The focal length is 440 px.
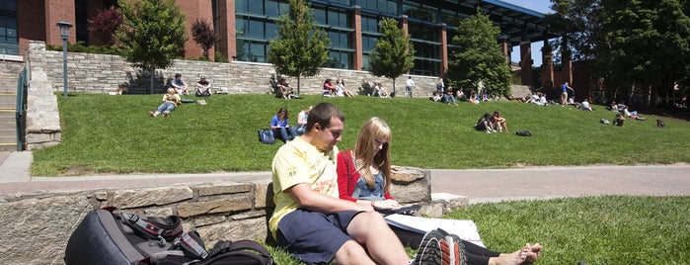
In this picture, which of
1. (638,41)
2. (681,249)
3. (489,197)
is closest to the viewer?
(681,249)

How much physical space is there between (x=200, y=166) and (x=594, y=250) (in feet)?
26.9

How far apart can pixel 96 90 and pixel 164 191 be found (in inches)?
942

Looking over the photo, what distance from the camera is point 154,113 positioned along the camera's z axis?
15.6m

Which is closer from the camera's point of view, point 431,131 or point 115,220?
point 115,220

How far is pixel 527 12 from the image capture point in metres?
53.8

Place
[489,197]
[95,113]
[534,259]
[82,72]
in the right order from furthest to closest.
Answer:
1. [82,72]
2. [95,113]
3. [489,197]
4. [534,259]

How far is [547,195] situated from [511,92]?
40.0 metres

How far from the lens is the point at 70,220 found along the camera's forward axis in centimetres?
294

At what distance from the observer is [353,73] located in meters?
35.7

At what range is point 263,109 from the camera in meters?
18.4

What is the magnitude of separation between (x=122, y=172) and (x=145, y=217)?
7.16 m

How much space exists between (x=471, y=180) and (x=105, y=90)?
2190 centimetres

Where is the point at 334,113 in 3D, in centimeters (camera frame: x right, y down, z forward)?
(-8, -15, 346)

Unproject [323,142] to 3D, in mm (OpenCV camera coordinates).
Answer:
(-172, 82, 3508)

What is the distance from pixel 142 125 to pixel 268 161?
18.4 ft

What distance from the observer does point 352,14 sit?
136ft

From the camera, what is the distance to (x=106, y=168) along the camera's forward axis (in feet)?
29.9

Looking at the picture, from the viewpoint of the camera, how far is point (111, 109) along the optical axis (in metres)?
15.9

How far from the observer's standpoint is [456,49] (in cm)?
4434

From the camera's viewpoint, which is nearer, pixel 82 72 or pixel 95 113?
pixel 95 113

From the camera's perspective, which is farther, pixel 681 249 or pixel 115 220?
pixel 681 249

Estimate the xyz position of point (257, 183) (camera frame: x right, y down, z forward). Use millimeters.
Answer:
(-774, 448, 3898)
